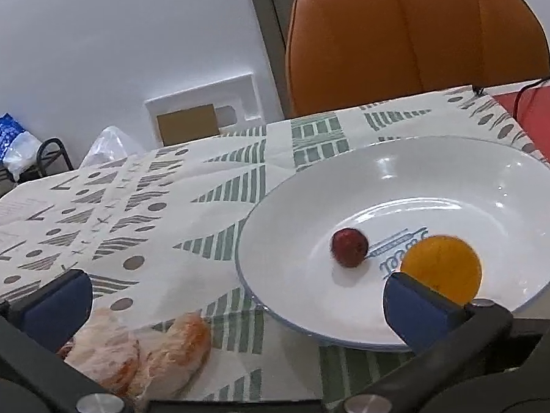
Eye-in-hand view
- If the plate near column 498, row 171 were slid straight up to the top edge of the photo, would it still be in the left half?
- No.
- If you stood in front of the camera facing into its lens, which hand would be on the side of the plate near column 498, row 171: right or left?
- Left.
